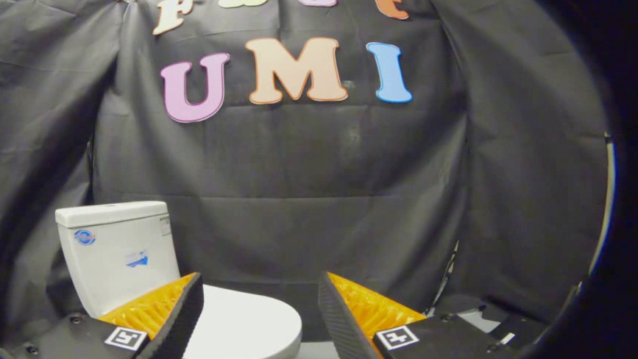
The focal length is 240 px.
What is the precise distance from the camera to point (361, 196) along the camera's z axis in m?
0.85

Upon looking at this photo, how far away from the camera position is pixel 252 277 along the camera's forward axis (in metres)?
0.80

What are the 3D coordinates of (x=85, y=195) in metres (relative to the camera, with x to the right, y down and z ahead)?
(-0.895, 0.067, 0.609)

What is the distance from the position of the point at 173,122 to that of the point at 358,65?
28.70 inches

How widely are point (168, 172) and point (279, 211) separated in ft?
1.46

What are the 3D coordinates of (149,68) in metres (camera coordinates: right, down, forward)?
(-0.674, -0.556, 0.718)

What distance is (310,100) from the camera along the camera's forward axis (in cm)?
78.4

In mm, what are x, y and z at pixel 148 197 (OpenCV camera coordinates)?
(-636, 77, 741)

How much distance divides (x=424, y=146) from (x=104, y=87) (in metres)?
1.37

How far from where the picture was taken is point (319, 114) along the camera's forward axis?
2.602 ft

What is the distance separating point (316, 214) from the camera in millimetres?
824

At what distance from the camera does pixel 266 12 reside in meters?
0.72

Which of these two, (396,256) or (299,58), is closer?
(299,58)

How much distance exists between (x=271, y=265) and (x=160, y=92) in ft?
2.89

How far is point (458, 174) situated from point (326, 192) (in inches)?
23.04

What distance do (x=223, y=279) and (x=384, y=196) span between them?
0.70 metres

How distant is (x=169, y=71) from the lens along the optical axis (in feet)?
2.37

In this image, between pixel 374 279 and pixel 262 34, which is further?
pixel 374 279

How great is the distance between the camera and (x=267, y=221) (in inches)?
31.50

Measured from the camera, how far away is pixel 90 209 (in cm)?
36.4
